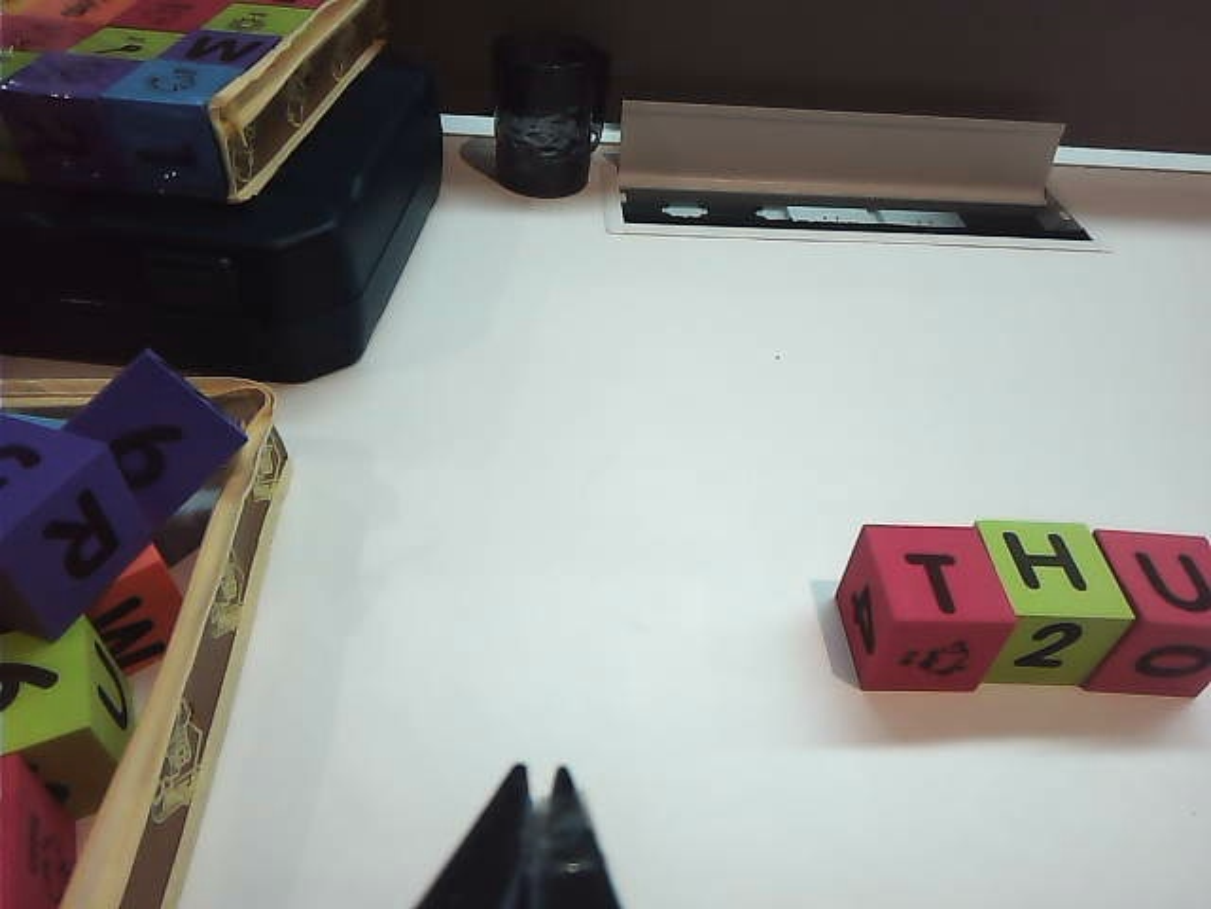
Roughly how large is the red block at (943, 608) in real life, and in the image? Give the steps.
Real size: about 7.4 cm
Edges: (838, 606), (1013, 610)
Size in the image = sqrt((1013 - 838)^2 + (610 - 606)^2) = 175 px
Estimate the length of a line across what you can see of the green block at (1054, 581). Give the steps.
Real size: about 6.8 cm
Edges: (1054, 523), (1054, 682)
Size in the image = 682 - 523 = 159 px
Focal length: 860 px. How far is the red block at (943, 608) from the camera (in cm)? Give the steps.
Distance from the camera = focal length * real size / size in the image = 860 * 7.4 / 175 = 36.4 cm
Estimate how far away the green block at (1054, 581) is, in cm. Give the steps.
Distance from the camera = focal length * real size / size in the image = 860 * 6.8 / 159 = 36.8 cm
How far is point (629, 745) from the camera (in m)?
0.342
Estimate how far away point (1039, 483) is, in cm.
47.2
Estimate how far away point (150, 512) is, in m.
0.345
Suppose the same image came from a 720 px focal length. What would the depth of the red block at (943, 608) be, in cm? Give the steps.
Distance from the camera = focal length * real size / size in the image = 720 * 7.4 / 175 = 30.4 cm
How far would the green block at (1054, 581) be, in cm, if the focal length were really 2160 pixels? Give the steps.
Distance from the camera = focal length * real size / size in the image = 2160 * 6.8 / 159 = 92.4 cm
